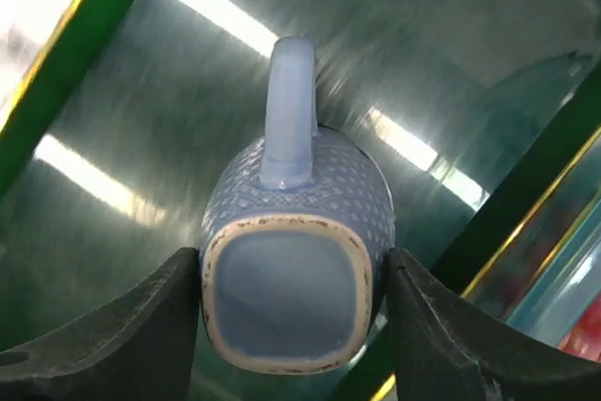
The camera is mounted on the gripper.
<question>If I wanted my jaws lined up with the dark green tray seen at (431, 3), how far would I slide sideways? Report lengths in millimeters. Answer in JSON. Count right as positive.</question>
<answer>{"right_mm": 53}</answer>
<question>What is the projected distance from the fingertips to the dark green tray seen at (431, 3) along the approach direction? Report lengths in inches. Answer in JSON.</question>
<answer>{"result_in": 4.2}</answer>
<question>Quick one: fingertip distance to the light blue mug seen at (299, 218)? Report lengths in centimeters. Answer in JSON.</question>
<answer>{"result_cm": 2.8}</answer>
